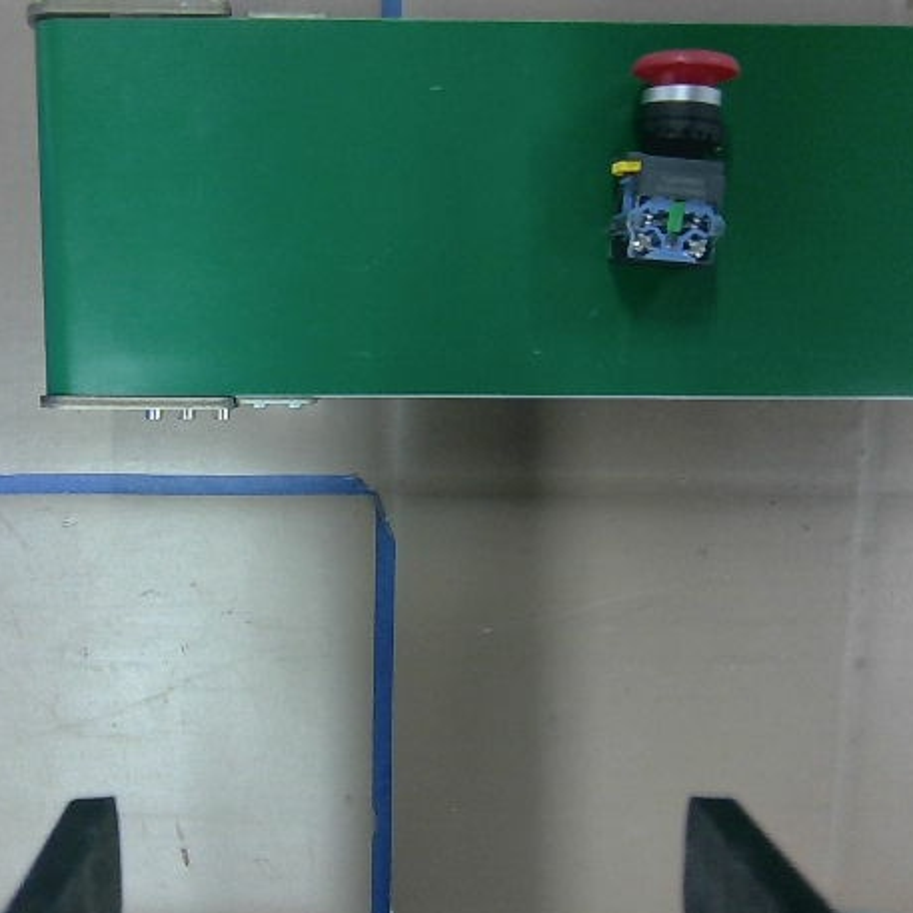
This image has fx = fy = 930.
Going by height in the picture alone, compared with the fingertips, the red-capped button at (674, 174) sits higher.
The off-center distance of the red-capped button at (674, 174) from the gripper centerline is 11.8 cm right.
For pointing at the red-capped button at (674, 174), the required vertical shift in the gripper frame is up.
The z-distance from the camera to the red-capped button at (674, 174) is 36.7 cm.
